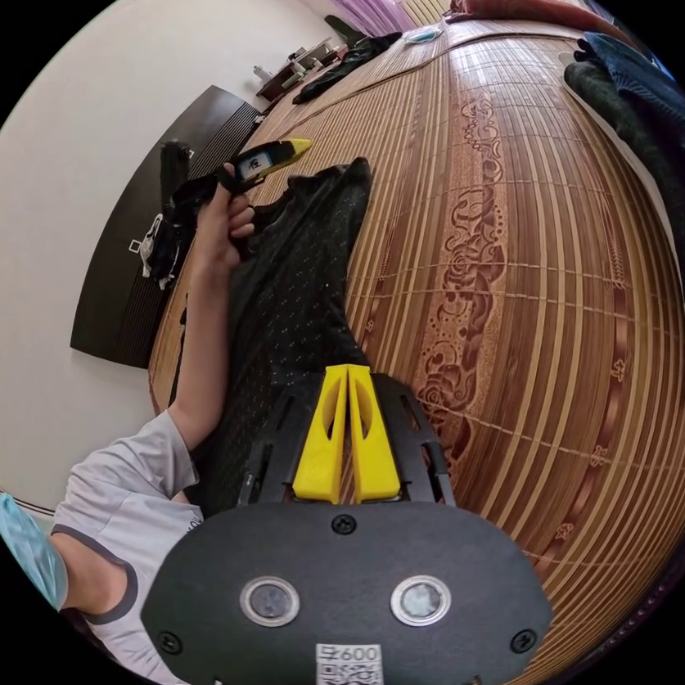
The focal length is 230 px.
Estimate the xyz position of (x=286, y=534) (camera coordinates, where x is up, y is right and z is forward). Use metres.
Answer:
(-0.043, -0.013, 0.040)

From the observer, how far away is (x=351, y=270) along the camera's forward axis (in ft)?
0.886

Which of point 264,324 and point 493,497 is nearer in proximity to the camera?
point 493,497

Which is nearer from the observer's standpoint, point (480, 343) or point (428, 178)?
point (480, 343)

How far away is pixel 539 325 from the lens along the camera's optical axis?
0.114 meters

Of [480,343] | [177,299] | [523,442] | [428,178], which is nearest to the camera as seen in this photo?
[523,442]

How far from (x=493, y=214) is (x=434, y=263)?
0.066 m

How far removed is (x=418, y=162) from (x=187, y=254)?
1.318 m

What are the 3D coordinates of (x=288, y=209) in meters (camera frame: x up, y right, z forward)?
(0.253, -0.105, 0.390)

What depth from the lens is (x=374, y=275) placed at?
24.1 centimetres

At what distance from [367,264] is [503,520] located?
0.874 ft

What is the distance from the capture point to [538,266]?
11.8cm

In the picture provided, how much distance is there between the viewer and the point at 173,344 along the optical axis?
2.674 feet

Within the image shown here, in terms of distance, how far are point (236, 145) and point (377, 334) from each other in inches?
87.92

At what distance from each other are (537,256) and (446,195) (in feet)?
0.350

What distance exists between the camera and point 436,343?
0.538 feet

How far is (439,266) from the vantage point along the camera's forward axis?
0.173 meters

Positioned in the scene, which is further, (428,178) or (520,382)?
(428,178)

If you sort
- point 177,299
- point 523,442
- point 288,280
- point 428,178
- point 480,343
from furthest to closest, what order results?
point 177,299 → point 288,280 → point 428,178 → point 480,343 → point 523,442

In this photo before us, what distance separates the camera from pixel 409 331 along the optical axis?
18.7 centimetres

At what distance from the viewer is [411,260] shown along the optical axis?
20.1cm

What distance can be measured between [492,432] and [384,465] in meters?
0.102

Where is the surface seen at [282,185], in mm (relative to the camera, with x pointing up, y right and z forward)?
(365, -142, 451)
